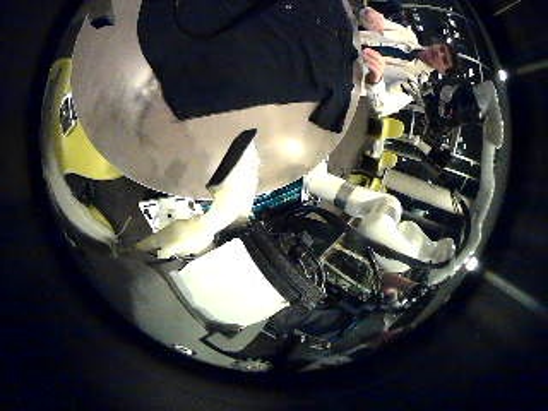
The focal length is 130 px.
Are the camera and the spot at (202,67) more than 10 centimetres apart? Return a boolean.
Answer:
True
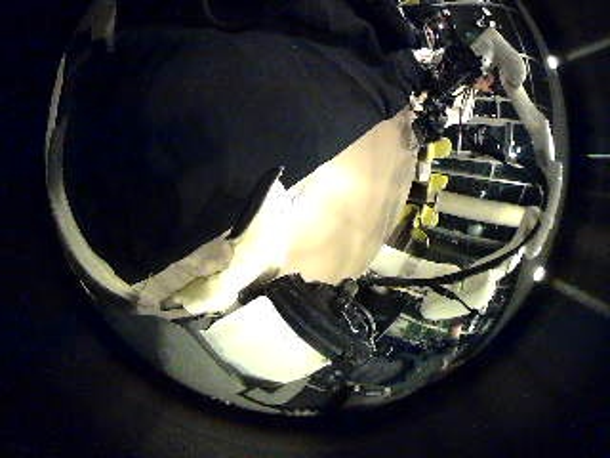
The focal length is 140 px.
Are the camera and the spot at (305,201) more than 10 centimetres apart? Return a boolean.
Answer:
True
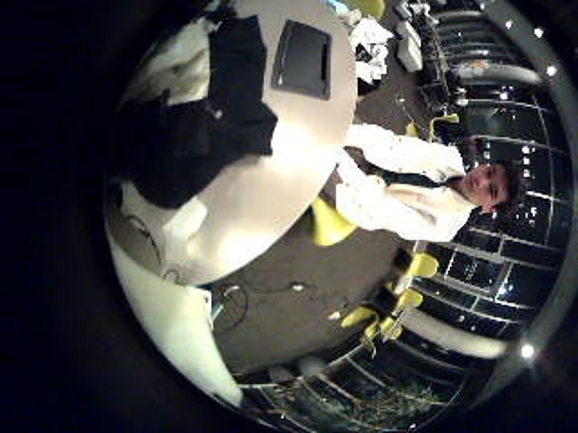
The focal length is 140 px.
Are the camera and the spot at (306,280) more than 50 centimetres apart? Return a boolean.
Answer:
True
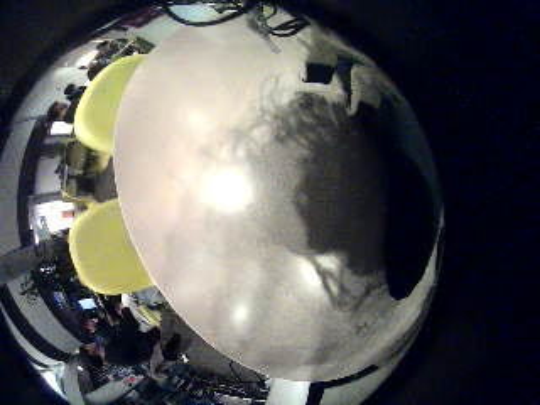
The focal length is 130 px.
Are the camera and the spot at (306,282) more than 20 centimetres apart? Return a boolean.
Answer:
False
